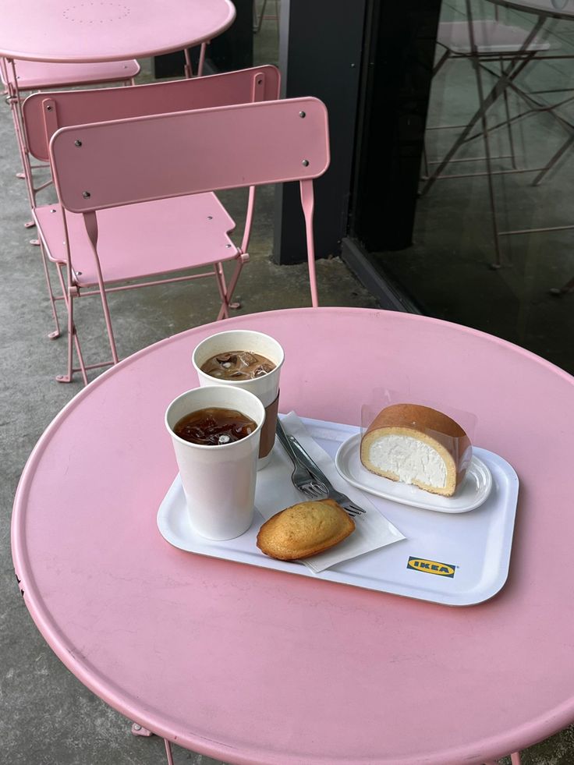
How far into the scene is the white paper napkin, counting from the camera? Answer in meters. The camera sees the white paper napkin at a depth of 1.182 metres.
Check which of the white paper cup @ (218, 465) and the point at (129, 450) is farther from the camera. Comparing the point at (129, 450) and the white paper cup @ (218, 465), the more distant object is the point at (129, 450).
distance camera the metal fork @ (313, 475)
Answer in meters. The distance from the camera to the metal fork @ (313, 475) comes out to 1.194 metres.
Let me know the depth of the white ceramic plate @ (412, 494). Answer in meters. The camera depth at the white ceramic plate @ (412, 494) is 1.170 metres.
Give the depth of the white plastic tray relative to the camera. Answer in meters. The z-distance from the camera to the white plastic tray is 1.099 metres.
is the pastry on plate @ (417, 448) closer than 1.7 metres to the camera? Yes.
